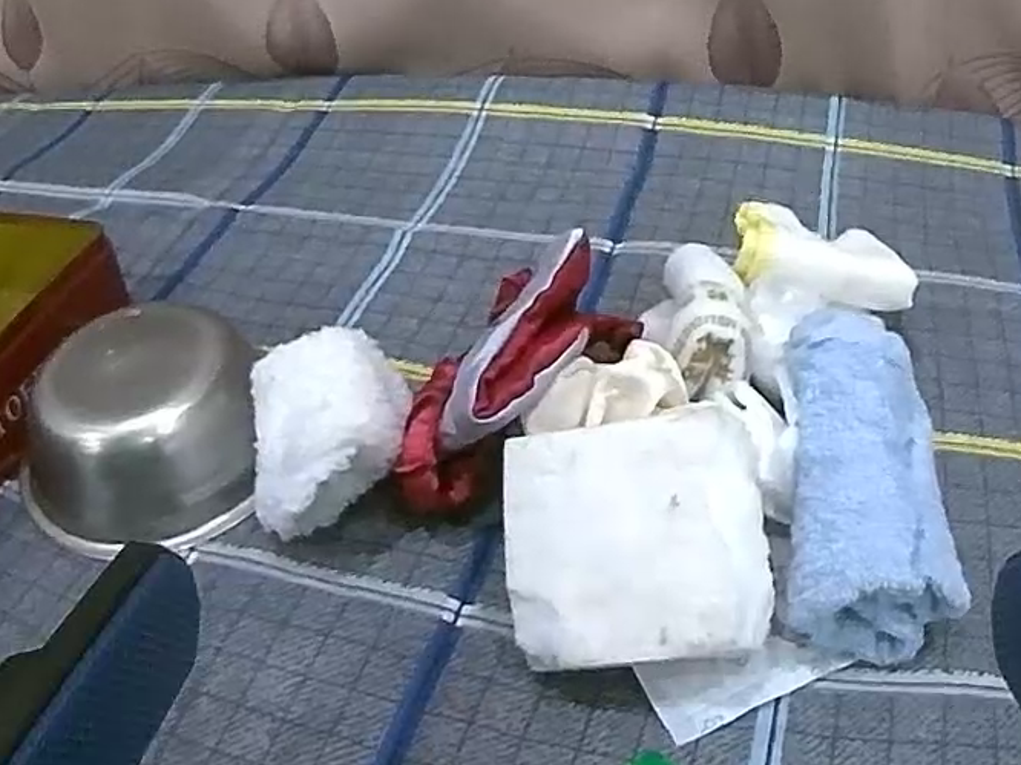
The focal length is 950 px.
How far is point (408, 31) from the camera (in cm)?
57.8
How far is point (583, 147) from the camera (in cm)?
53.3
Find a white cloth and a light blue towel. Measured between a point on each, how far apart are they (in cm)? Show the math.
White cloth: at (640, 552), depth ≈ 25.3 cm
Light blue towel: at (877, 574), depth ≈ 24.2 cm
Offset in the image plane ≈ 6.5 cm
Depth offset = 25.3 − 24.2 = 1.1 cm
Total distance = √(offset in the image plane² + depth offset²) = √(6.5² + 1.1²) = 6.6 cm
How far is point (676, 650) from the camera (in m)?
0.24
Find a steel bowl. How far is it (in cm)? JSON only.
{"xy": [144, 400], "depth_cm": 31.6}
